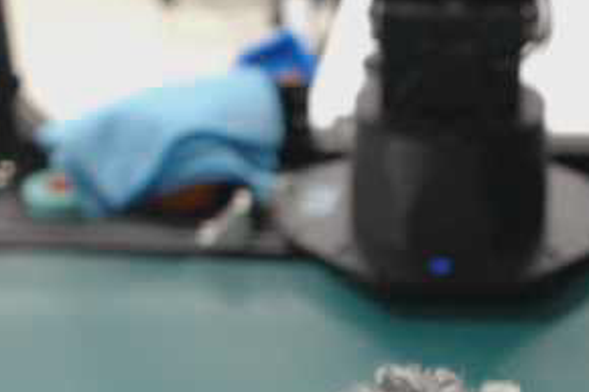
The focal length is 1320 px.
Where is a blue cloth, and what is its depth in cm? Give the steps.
Location: (159, 143)
Endpoints: (69, 177), (283, 127)
Size in the image = √((283 − 69)² + (177 − 127)²) = 220 px
True size ≈ 15.5 cm
Distance = focal length × true size / size in the image = 1320 × 15.5 / 220 = 93.0 cm
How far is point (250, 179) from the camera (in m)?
0.888
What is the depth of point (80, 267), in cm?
83.0
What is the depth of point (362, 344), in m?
0.757
